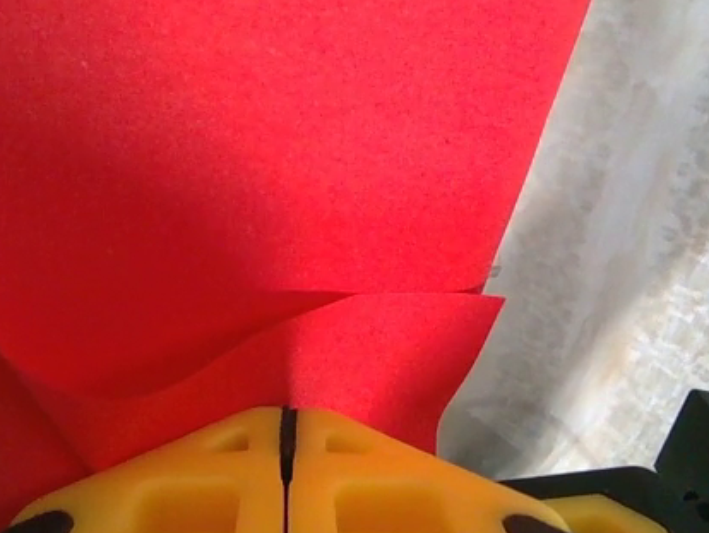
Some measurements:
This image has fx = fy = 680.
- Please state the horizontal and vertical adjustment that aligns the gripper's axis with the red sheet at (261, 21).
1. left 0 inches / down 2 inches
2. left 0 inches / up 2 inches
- 2.
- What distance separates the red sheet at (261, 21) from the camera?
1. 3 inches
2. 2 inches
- 1.
